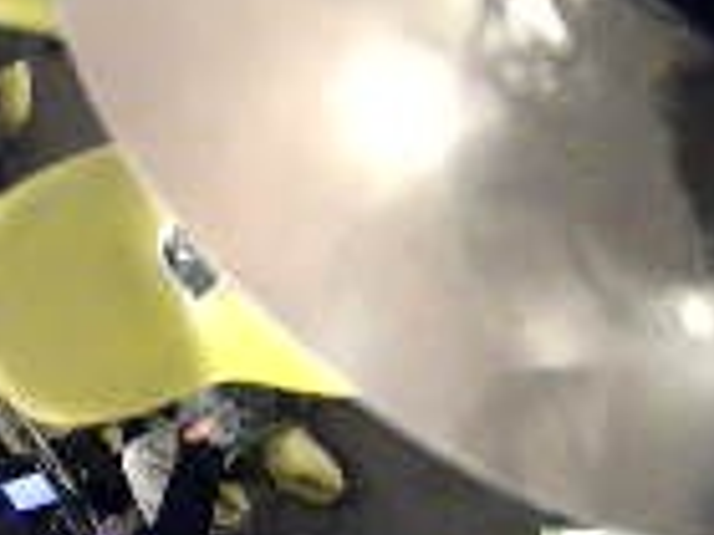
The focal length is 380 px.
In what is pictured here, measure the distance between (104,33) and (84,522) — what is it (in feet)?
5.505

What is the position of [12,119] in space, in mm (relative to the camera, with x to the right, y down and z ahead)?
(-2109, -897, 1696)

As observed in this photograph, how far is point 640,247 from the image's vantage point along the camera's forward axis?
84 mm

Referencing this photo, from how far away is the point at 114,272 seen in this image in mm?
621

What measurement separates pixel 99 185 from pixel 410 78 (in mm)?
668

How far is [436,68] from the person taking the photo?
92 millimetres

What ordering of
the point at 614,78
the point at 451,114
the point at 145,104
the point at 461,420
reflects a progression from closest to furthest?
the point at 614,78 → the point at 451,114 → the point at 461,420 → the point at 145,104

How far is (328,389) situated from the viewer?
0.592m

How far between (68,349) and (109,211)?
0.831ft

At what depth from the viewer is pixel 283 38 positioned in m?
0.109

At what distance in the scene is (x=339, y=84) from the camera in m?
0.106

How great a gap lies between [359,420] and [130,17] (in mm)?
1298

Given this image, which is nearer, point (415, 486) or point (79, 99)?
point (415, 486)

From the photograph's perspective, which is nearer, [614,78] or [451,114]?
[614,78]

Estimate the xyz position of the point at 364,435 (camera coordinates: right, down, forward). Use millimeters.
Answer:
(31, 588, 1273)

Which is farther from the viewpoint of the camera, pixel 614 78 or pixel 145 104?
pixel 145 104

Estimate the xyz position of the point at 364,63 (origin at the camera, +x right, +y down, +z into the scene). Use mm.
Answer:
(3, -58, 100)

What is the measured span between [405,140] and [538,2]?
50mm

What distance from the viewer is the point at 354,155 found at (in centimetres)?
11.2

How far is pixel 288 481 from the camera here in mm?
1447

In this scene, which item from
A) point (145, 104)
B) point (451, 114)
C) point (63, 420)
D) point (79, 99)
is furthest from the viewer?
point (79, 99)

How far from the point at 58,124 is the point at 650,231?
2495 mm

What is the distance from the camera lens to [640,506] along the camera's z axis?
0.104 meters
